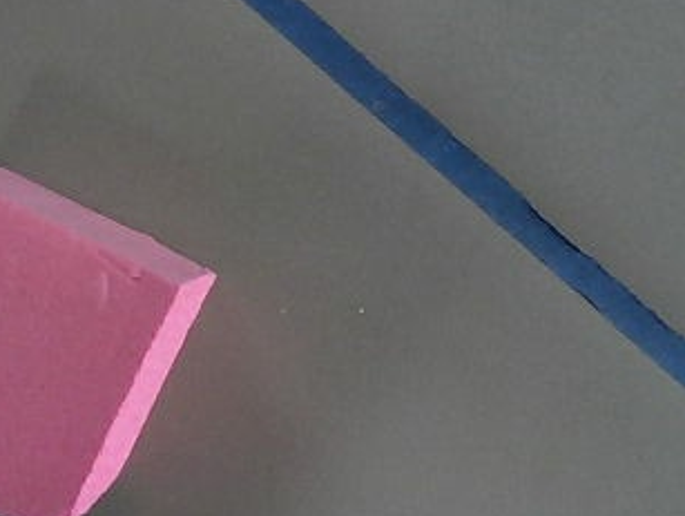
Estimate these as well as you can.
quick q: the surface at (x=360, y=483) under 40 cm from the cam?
yes
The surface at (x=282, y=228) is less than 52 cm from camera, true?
yes
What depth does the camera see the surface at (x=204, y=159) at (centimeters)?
around 27.1 cm
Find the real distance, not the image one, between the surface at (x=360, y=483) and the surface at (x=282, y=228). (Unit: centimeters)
around 7.1 cm
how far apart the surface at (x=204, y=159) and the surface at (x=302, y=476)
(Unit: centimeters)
around 8.8 cm
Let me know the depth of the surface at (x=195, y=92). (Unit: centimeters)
around 27.1 cm
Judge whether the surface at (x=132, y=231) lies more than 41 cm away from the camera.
no
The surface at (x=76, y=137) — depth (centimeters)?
around 27.1 cm
